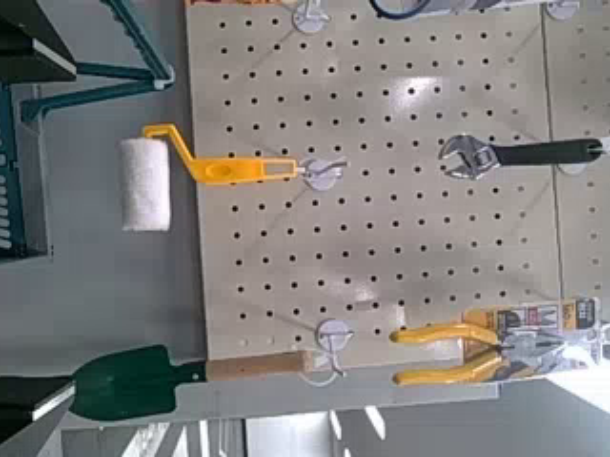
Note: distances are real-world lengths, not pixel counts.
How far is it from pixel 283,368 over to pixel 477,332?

About 17 cm.

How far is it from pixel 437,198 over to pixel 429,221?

About 3 cm.

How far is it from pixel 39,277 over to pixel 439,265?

About 46 cm.

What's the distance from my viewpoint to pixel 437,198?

Roughly 46 cm from the viewpoint.

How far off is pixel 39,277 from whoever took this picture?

Its depth is about 46 cm.

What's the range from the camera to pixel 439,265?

Estimated at 46 cm.

